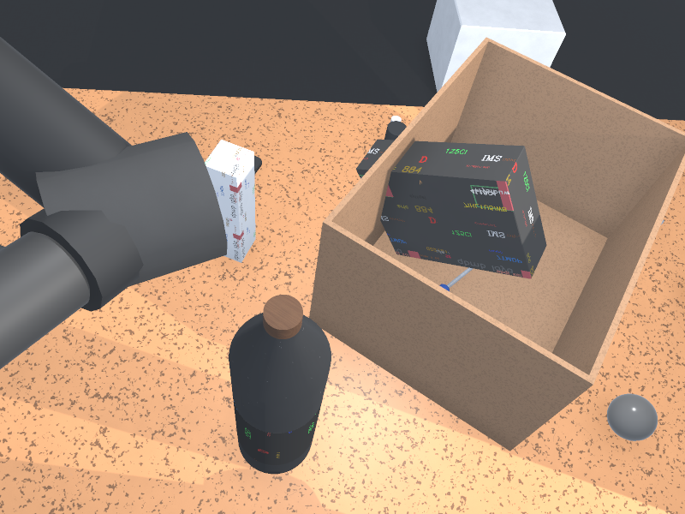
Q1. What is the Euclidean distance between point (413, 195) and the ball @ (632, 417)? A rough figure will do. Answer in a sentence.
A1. Measured point to point, point (413, 195) and the ball @ (632, 417) are 0.37 m apart.

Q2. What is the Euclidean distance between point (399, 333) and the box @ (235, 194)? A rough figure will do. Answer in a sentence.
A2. Measured point to point, point (399, 333) and the box @ (235, 194) are 0.25 m apart.

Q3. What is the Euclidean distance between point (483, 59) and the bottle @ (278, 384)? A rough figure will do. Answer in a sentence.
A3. Measured point to point, point (483, 59) and the bottle @ (278, 384) are 0.58 m apart.

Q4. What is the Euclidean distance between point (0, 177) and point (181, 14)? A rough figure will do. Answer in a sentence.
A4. Measured point to point, point (0, 177) and point (181, 14) are 1.54 m apart.

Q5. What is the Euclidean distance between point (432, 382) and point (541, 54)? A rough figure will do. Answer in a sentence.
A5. Measured point to point, point (432, 382) and point (541, 54) are 1.58 m apart.

